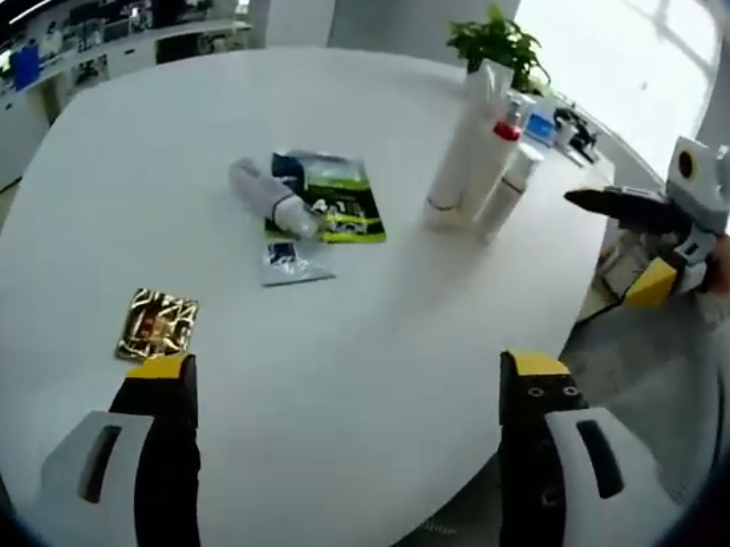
Give me the range from the camera to the potted plant located at (497,39).
Seen from the camera, the potted plant located at (497,39) lies at a depth of 68.6 centimeters.
camera to the small bottle located at (274,201) distance pls
From the lens, the small bottle located at (274,201) is about 25.0 centimeters away.
Please work out how wide the small bottle located at (274,201) is.
The width of the small bottle located at (274,201) is 3.6 centimeters.
Distance between the small bottle located at (274,201) and the potted plant located at (497,39) please
Between the small bottle located at (274,201) and the potted plant located at (497,39), the distance is 99.4 centimeters.
